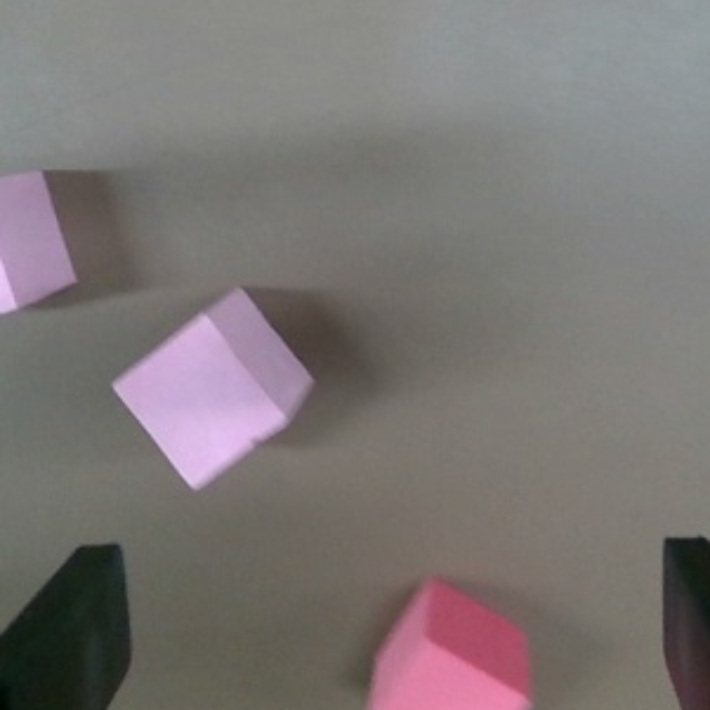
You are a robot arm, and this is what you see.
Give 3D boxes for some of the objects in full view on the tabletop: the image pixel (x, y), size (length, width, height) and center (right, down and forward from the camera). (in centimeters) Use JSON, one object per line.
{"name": "pink cube", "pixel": [222, 383], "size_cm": [6.6, 6.5, 6.1], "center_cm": [-6.4, 1.1, 47.3]}

